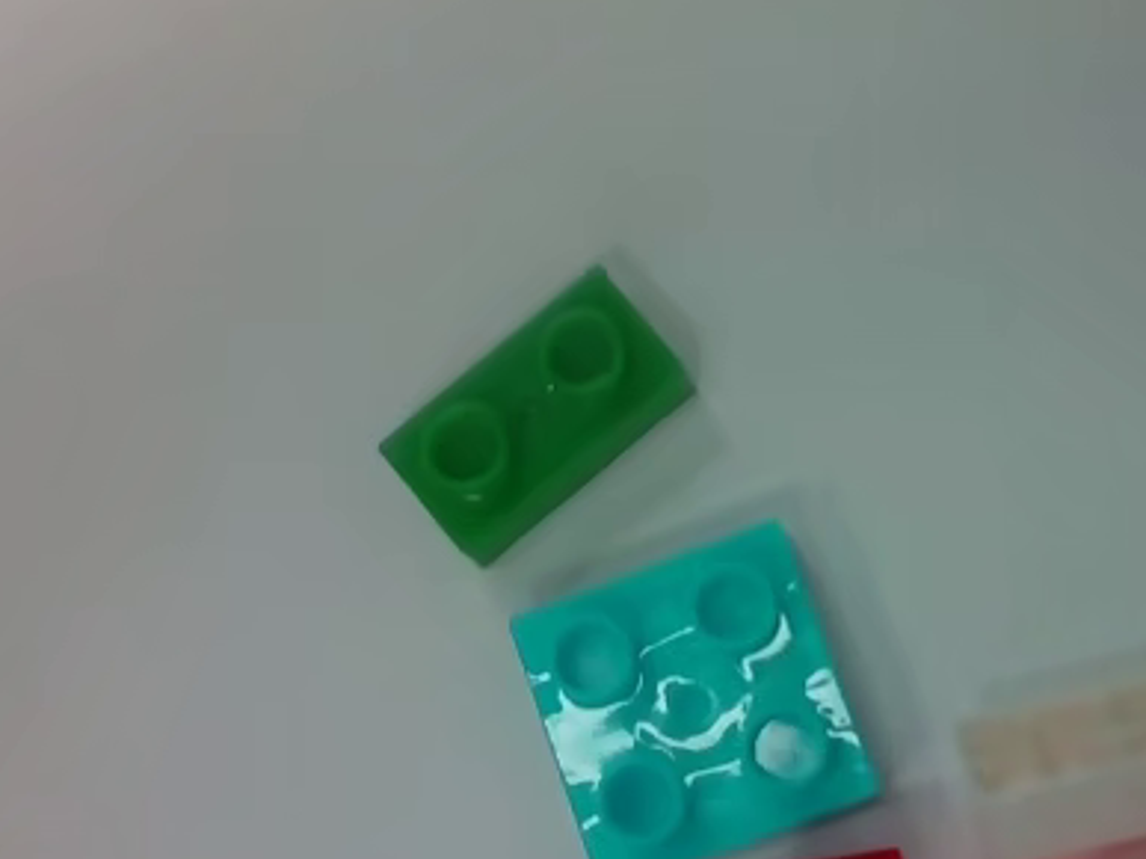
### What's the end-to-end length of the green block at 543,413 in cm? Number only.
3.1

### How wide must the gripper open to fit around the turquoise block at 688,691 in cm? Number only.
3.1

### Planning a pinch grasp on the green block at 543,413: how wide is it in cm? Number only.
1.7

